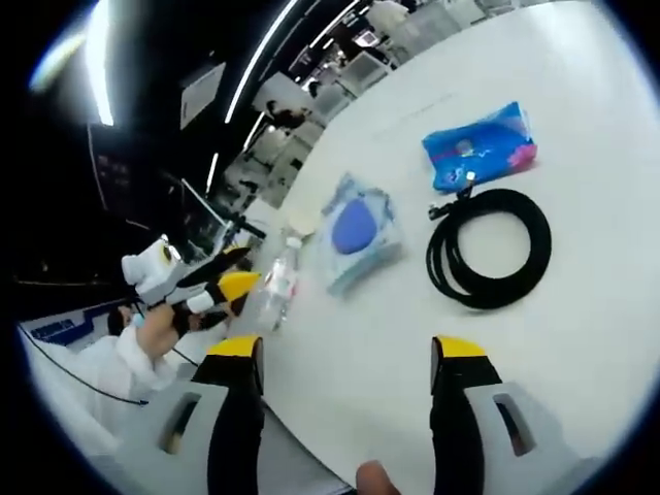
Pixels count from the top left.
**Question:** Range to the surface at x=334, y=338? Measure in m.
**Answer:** 0.240 m.

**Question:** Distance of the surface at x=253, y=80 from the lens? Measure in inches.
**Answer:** 139.2 in.

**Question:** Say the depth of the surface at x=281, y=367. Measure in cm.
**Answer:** 29.2 cm.

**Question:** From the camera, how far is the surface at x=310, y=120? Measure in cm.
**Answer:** 331.3 cm.

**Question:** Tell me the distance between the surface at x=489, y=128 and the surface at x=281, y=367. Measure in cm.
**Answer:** 42.7 cm.

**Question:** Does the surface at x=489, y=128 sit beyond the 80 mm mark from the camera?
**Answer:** Yes.

